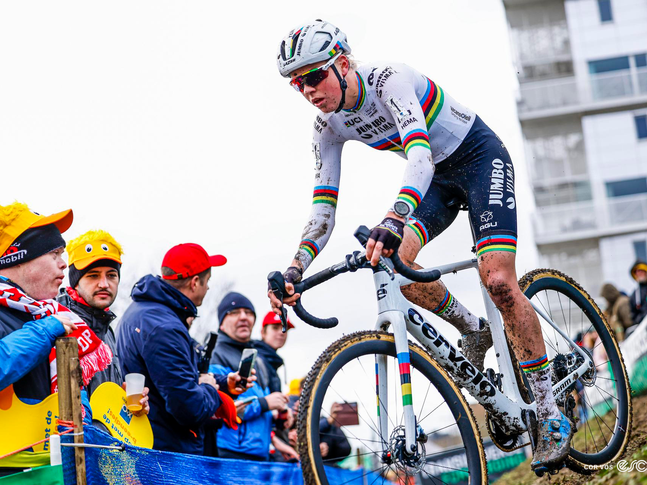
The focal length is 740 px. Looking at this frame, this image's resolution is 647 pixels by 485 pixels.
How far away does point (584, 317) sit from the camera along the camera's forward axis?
6120 mm

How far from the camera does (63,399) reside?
3861 mm

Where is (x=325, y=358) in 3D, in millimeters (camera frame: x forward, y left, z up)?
(3809, -8, -593)

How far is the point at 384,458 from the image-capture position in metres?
3.94

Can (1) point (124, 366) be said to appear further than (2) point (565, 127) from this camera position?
No

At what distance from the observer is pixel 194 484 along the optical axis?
189 inches

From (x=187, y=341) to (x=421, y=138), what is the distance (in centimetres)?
225

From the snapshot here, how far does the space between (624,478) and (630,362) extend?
1108 centimetres

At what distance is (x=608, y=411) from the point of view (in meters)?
6.83

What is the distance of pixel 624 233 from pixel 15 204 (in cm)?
4576

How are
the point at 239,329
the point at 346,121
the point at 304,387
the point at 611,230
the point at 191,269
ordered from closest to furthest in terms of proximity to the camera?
the point at 304,387
the point at 346,121
the point at 191,269
the point at 239,329
the point at 611,230

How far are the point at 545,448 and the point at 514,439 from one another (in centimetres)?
23

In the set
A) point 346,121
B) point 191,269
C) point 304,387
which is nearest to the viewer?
point 304,387

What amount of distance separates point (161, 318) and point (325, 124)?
1803 mm

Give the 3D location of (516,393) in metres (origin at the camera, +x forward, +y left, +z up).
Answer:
(4.89, -1.28, -1.00)

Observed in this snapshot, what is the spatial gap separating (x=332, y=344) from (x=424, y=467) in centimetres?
88

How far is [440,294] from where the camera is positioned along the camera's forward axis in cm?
503

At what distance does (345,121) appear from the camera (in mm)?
4776

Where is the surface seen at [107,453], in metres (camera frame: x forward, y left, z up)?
(4.15, 1.20, -1.17)

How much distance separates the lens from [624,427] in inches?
218

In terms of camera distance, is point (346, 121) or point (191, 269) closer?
point (346, 121)

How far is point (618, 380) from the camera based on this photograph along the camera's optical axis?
573cm

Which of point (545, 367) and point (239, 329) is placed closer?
point (545, 367)
